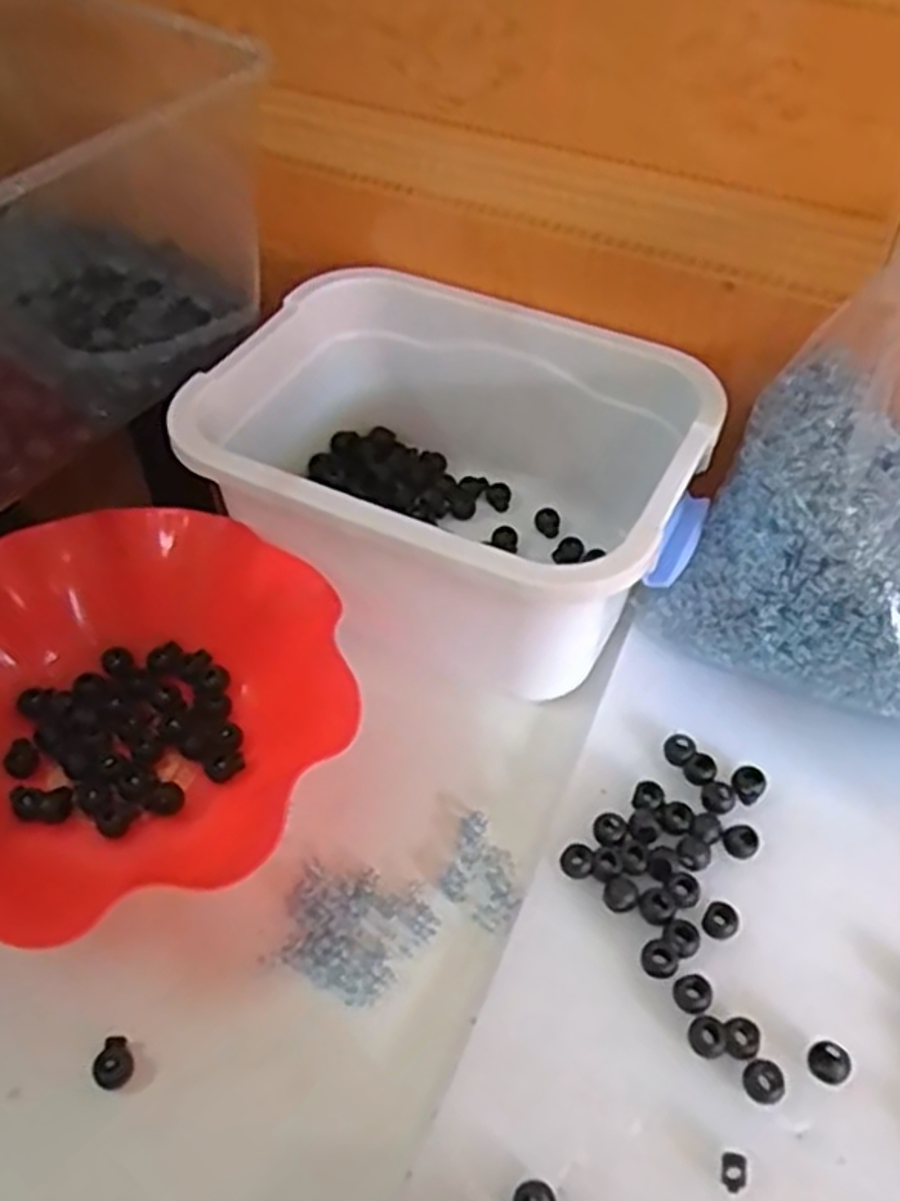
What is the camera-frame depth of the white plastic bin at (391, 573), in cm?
52.9
